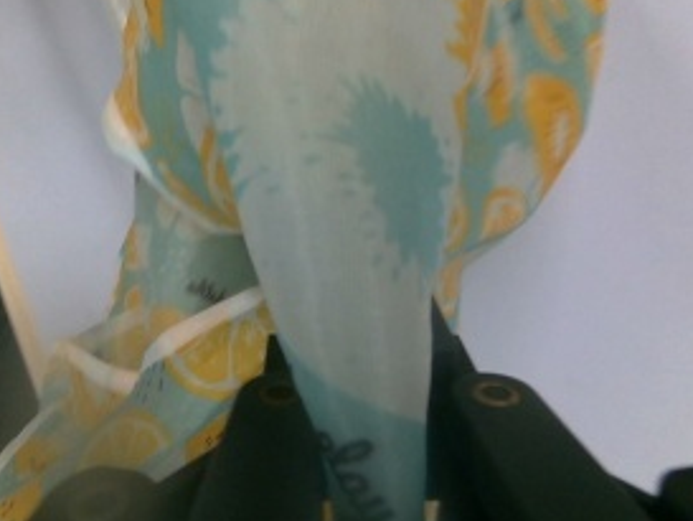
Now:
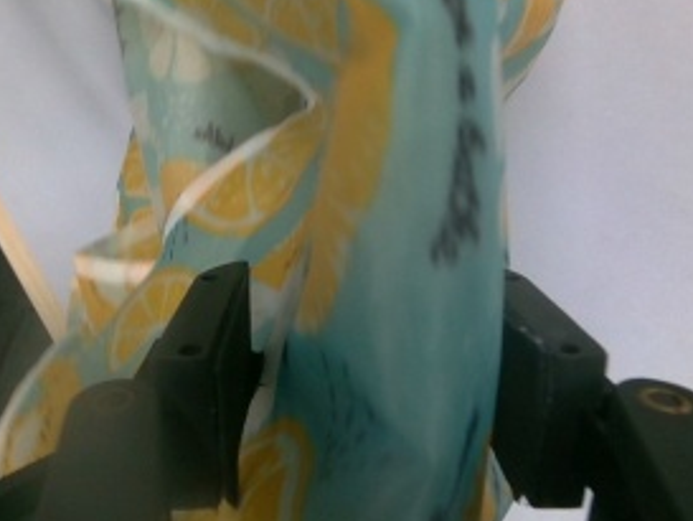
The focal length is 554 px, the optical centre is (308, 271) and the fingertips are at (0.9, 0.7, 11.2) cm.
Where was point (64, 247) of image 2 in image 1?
[57, 287]
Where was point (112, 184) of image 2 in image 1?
[115, 247]
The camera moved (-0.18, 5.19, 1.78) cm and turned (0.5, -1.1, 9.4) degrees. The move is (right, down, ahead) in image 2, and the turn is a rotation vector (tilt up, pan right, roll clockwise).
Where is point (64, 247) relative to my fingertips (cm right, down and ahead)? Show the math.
Same point in image 1: (57, 287)
Lens distortion: small
With the camera's turn undone = (57, 287) rotated by (-0.5, 1.1, -9.4) degrees = (76, 331)
Shift in y = 331 − 247 = 84 px
Pixels from centre = 331 − 271 = 60 px
Depth = (focal length × move down − pixels from centre × move ahead) / shift = (554 × 5.19 − 60 × 1.78) / 84 = (2875.26 − 106.8) / 84 = 2768.46 / 84 = 33.0 cm
Right of the camera = (x − centre x) × depth / focal length = (64 − 308) × 33.0 / 554 = -14.5 cm
Down from the camera = (y − centre y) × depth / focal length = (247 − 271) × 33.0 / 554 = -1.4 cm
From the fingertips = (right, down, depth) − fingertips = (-14.5, -1.4, 33.0) − (0.9, 0.7, 11.2) = (-15.4, -2.1, 21.8) cm
Would closing now pinch that exact spot? no
